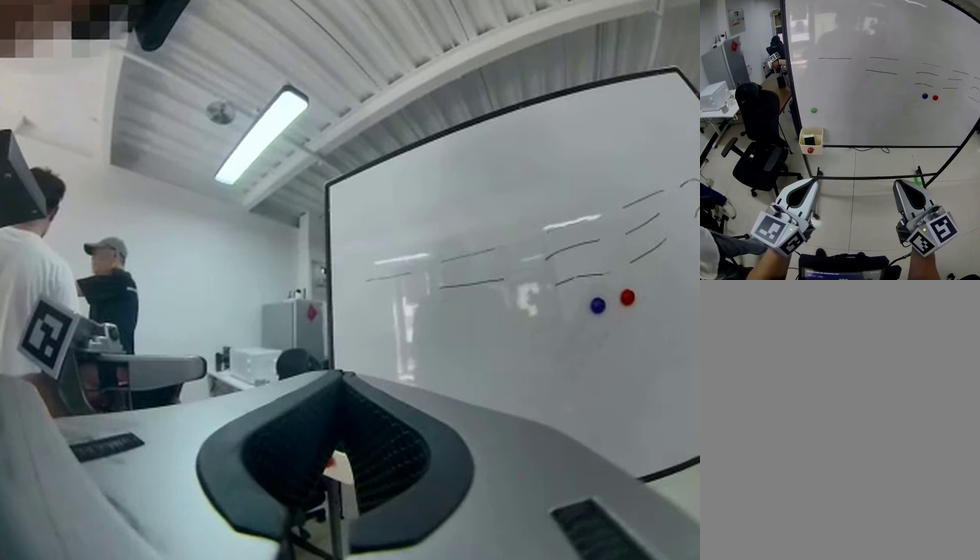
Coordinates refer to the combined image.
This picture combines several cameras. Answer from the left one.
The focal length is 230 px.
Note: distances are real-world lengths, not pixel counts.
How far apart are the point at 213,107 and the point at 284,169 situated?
1.144 metres

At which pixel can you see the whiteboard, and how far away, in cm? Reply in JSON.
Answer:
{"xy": [545, 304], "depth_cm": 38.2}

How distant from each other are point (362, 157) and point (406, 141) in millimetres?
526

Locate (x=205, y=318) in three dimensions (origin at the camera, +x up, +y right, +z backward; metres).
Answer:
(-0.472, -1.633, -2.357)

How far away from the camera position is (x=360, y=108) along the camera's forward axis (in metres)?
1.631

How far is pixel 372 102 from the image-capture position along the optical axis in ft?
5.130

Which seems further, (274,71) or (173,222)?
(173,222)

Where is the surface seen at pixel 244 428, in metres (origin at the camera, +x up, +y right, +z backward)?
(-0.051, -0.035, -0.068)

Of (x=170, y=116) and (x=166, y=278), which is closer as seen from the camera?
(x=170, y=116)

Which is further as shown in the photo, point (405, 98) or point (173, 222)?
point (173, 222)

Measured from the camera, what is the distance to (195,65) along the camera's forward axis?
106.7 centimetres

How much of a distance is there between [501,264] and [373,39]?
5.747 feet

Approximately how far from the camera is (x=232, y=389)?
2100 mm

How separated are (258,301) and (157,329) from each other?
1.231 metres

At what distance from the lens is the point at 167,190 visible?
2.120 m

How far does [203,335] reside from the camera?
7.597 ft

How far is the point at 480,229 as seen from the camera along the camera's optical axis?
473 millimetres

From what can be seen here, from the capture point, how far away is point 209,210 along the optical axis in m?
2.497
